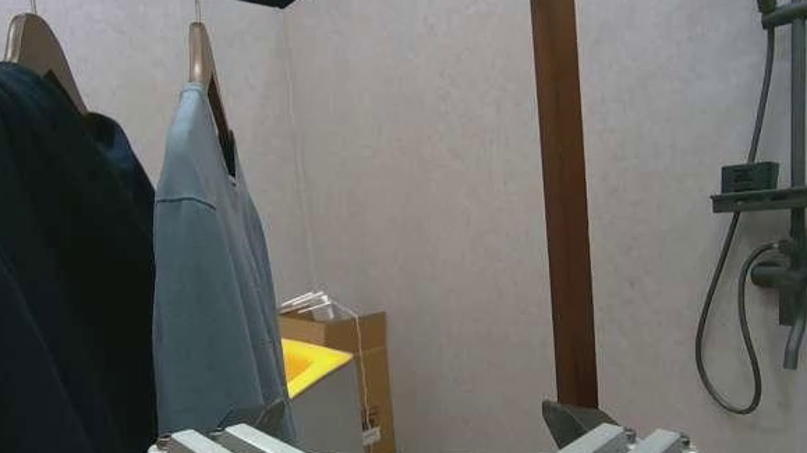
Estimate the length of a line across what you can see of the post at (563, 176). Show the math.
True span ~ 4.8 cm
Opposite edges: (544, 178), (584, 175)
Span in the image = sqrt((584 - 544)**2 + (178 - 175)**2) = 40 px
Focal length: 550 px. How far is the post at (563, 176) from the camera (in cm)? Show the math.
Distance = focal length * true span / span in the image = 550 * 4.8 / 40 = 66.0 cm
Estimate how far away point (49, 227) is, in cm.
36.2
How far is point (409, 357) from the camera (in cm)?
228.1
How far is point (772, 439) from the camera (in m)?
1.279
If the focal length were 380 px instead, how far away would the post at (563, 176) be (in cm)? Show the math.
Distance = focal length * true span / span in the image = 380 * 4.8 / 40 = 45.6 cm
